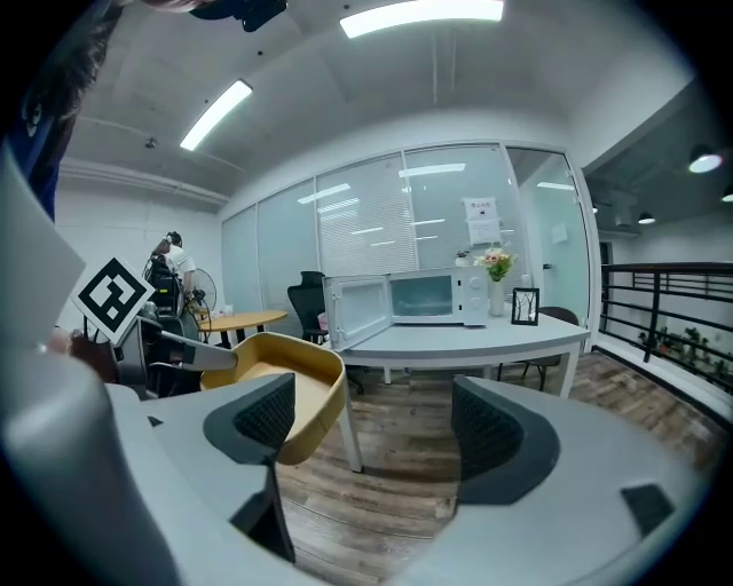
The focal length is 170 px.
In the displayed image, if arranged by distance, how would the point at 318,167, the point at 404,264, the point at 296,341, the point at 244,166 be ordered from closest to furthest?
the point at 296,341 < the point at 404,264 < the point at 318,167 < the point at 244,166

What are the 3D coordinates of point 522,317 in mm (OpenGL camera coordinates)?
(641, -102, -570)

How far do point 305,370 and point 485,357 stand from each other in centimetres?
52.2

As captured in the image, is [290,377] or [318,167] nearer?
[290,377]

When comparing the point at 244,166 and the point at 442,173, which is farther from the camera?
the point at 244,166

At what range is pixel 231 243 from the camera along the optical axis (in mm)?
2440

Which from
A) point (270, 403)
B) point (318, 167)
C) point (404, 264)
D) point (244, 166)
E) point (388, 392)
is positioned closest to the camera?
point (270, 403)

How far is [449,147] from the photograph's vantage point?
144.0 cm

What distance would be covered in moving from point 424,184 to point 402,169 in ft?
0.973

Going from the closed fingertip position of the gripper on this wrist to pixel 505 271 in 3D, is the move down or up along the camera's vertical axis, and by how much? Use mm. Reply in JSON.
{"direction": "up", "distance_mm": 151}

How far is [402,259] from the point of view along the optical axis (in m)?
1.686

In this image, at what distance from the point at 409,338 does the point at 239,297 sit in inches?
113.02

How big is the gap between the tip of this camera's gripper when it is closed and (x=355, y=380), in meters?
1.554

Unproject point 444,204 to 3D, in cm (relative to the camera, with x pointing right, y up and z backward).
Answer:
(76.9, 88.0, -152.5)

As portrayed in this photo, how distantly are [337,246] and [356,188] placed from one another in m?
0.702

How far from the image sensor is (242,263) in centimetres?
237.6

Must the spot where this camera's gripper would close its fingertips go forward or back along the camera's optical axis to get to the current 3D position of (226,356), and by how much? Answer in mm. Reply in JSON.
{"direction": "forward", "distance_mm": 61}

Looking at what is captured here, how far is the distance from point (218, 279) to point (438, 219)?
351.1cm

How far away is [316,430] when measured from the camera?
0.369ft

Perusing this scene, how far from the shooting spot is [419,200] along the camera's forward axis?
1592 mm

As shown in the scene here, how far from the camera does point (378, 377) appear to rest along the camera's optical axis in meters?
1.632

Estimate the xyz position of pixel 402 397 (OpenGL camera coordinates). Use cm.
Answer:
(28.9, -86.3, -128.3)

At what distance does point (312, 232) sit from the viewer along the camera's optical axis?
1.960m

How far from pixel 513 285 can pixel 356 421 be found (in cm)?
182.1

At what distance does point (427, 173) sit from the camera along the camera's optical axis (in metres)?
1.544

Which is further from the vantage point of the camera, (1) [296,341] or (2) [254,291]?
(2) [254,291]

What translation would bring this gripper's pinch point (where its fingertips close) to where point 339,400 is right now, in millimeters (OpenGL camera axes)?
(-18, -44, -35)
